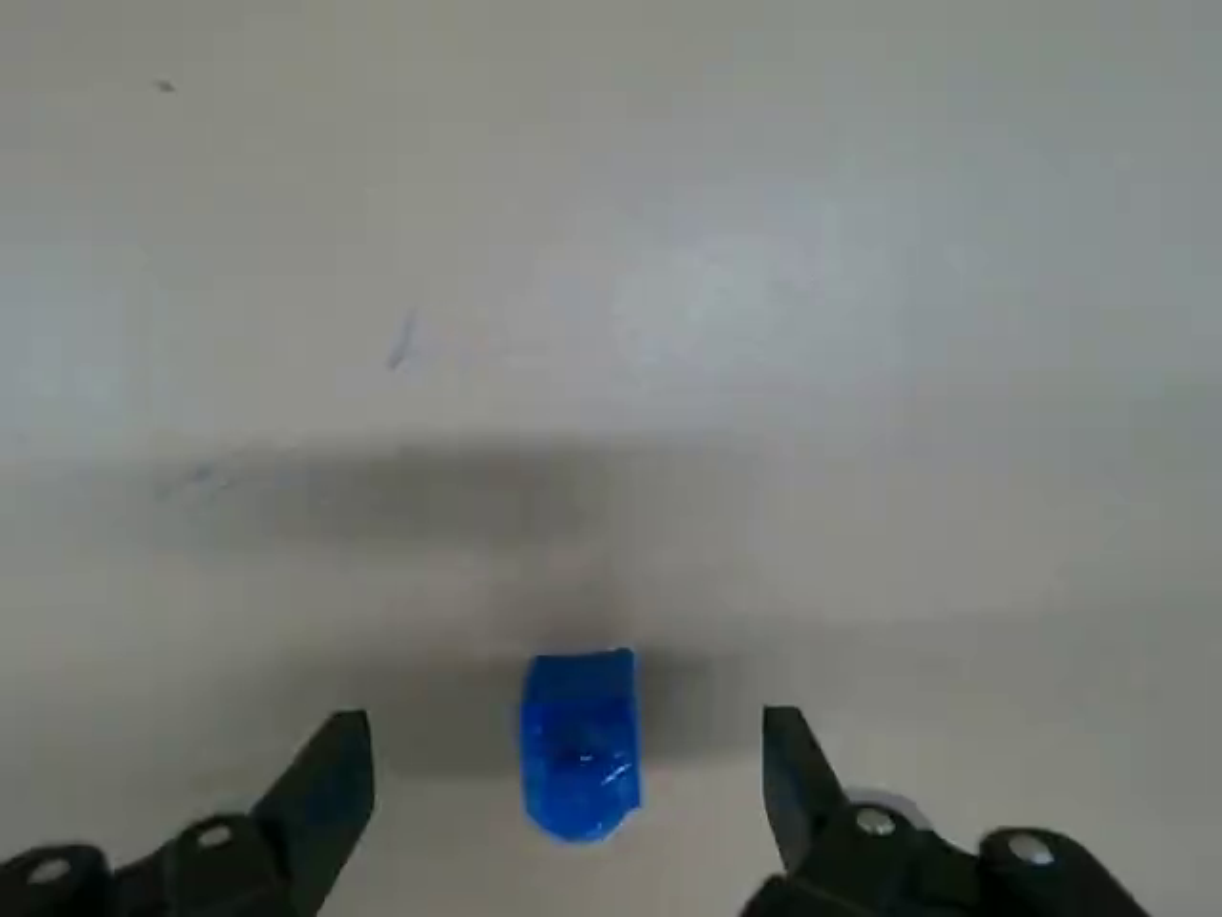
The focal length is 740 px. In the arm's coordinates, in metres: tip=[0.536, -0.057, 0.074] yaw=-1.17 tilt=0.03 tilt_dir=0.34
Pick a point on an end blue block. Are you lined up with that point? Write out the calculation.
End blue block: pixel (579, 702)
Where the gripper would land: (585, 624)
Error right in the image ≈ -0.001 m
Error up in the image ≈ -0.010 m
Image right, in the arm's axes = (cos(yaw), sin(yaw)) = (cos(-1.17), sin(-1.17)) = (0.390, -0.921)
Image up, in the arm's axes = (-sin(yaw), cos(yaw)) = (0.921, 0.390)
Move = error right × image right + error up × image up = -0.001 × (0.390, -0.921) + (-0.010) × (0.921, 0.390) = (-0.010, -0.003) m
Goal = tip + move = (0.536, -0.057) + (-0.010, -0.003) = (0.526, -0.060) m
Length of the move = √((-0.010)² + (-0.003)²) = 0.010 m
Lined up (within 0.02 m)? 0.010 < 0.02, so yes
